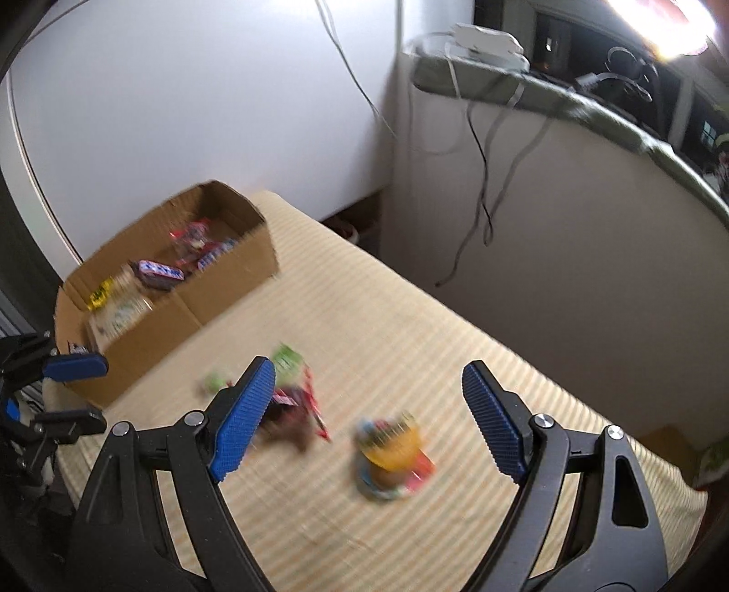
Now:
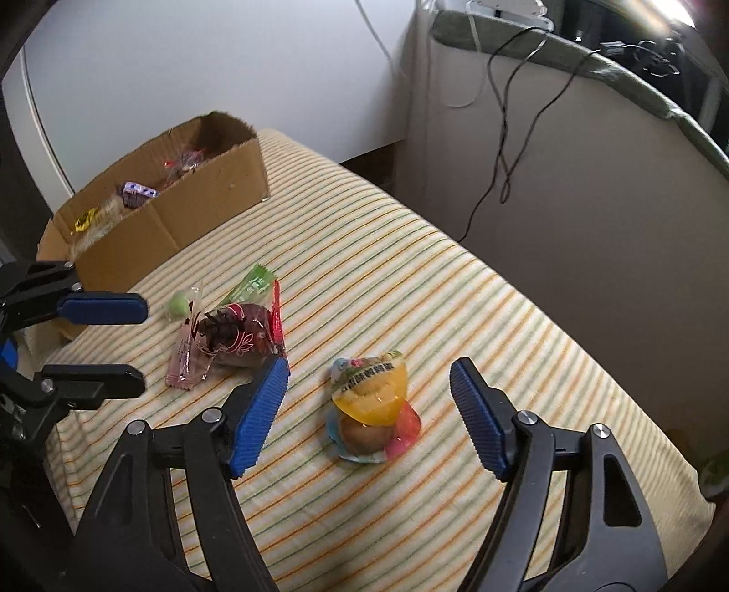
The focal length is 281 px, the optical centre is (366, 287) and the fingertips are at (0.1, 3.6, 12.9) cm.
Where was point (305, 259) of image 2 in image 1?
[322, 336]
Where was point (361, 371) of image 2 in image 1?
[385, 433]
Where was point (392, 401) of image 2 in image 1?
[410, 453]
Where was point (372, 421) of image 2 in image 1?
[394, 467]
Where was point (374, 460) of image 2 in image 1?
[399, 494]
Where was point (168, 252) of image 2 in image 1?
[191, 329]
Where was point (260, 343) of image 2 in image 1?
[295, 413]
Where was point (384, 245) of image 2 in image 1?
[389, 320]
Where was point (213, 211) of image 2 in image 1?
[231, 292]
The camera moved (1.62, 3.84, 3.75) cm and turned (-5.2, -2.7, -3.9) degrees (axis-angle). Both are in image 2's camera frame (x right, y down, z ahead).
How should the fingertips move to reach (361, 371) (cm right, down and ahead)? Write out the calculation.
In image 1: (385, 433)
Lens distortion: too large to triangulate
Depth ≈ 13.3 cm
Right of the camera = (x - centre x) × depth / focal length = (361 - 366) × 13.3 / 281 = -0.2 cm
Down from the camera = (y - centre y) × depth / focal length = (371 - 287) × 13.3 / 281 = 4.0 cm
From the fingertips = (right, down, depth) - fingertips = (-0.2, 4.0, 13.3) - (0.1, 3.6, 12.9) = (-0.3, 0.4, 0.4) cm
Would closing now pinch that exact spot? yes
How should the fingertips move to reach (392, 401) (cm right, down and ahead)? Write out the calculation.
In image 1: (410, 453)
Lens distortion: too large to triangulate
Depth ≈ 12.0 cm
Right of the camera ≈ 1.2 cm
Down from the camera ≈ 5.2 cm
From the fingertips = (right, down, depth) - fingertips = (1.2, 5.2, 12.0) - (0.1, 3.6, 12.9) = (1.1, 1.6, -0.9) cm
Would closing now pinch that exact spot? maybe
